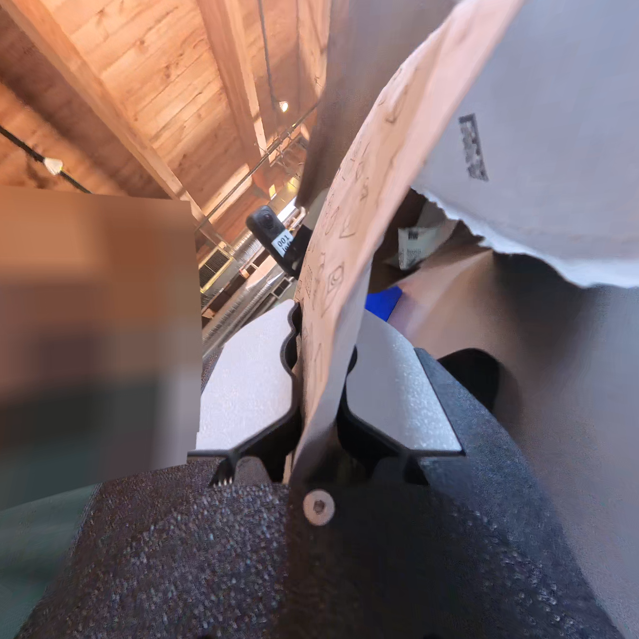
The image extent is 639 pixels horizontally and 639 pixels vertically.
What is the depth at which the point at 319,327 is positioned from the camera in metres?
0.082

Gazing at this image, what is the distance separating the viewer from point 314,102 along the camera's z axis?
395.4cm

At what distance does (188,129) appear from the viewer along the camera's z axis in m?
2.953

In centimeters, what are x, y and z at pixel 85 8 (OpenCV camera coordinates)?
(-154.0, -204.6, 176.6)

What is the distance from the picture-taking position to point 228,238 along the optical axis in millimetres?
4489

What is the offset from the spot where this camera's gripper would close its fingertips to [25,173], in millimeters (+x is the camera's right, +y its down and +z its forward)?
(-2288, -1125, 1942)

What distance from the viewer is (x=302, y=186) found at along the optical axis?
29.5 cm

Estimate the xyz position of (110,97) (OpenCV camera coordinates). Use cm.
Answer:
(-146.2, -156.0, 188.0)

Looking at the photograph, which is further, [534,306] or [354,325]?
[534,306]

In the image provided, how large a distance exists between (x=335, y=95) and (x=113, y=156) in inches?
130.69

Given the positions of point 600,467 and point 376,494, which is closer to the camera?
point 376,494

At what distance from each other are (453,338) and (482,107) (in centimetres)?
28.4

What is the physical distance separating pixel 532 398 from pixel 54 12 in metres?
3.050

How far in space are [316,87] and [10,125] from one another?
338.5cm

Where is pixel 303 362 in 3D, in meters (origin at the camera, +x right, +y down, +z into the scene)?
(-0.006, 0.016, 0.098)

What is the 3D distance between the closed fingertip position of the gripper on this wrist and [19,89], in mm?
2983

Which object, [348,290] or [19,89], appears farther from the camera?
[19,89]

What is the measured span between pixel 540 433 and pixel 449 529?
14.0 centimetres

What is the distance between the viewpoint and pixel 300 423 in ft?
0.264

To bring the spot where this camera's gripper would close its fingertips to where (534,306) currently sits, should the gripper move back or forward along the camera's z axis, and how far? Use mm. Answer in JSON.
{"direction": "forward", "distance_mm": 88}

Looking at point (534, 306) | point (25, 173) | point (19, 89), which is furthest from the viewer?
point (25, 173)

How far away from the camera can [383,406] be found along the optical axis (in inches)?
2.91

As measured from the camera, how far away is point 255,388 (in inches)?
3.10

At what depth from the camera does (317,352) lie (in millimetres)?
81

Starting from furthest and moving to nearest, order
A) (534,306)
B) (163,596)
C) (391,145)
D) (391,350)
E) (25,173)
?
(25,173)
(534,306)
(391,350)
(391,145)
(163,596)

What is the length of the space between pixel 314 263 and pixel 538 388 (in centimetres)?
16.3

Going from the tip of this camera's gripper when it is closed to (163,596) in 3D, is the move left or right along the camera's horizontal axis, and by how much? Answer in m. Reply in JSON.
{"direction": "left", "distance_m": 0.023}
